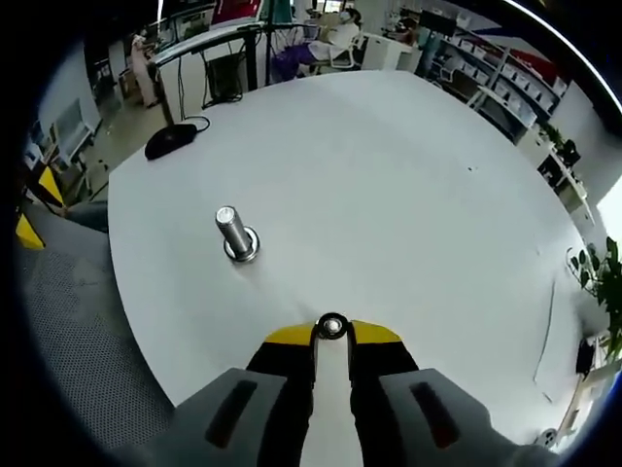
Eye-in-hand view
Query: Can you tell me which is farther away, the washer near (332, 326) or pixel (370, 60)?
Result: pixel (370, 60)
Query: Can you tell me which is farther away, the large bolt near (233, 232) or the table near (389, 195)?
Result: the table
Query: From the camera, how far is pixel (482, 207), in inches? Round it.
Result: 11 in
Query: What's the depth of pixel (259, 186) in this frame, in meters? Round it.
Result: 0.24 m
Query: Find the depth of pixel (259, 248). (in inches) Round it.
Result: 8 in
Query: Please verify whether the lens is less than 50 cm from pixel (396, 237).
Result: yes
